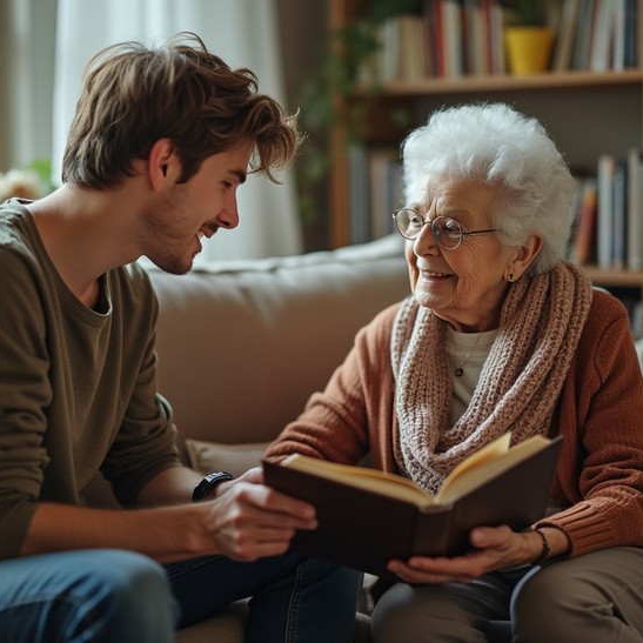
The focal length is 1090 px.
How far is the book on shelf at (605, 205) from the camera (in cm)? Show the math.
Opposite edges: (606, 154), (603, 268)
Actual size ≈ 31.4 cm
Size in the image = √((606 - 603)² + (268 - 154)²) = 114 px
Distance from the camera = focal length · actual size / size in the image = 1090 · 31.4 / 114 = 300.2 cm
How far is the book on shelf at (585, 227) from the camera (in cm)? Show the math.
Opposite edges: (593, 181), (579, 264)
Actual size ≈ 23.9 cm
Size in the image = √((593 - 579)² + (264 - 181)²) = 84 px
Distance from the camera = focal length · actual size / size in the image = 1090 · 23.9 / 84 = 310.1 cm
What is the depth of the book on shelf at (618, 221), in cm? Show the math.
Opposite edges: (620, 161), (618, 268)
Actual size ≈ 29.4 cm
Size in the image = √((620 - 618)² + (268 - 161)²) = 107 px
Distance from the camera = focal length · actual size / size in the image = 1090 · 29.4 / 107 = 299.5 cm
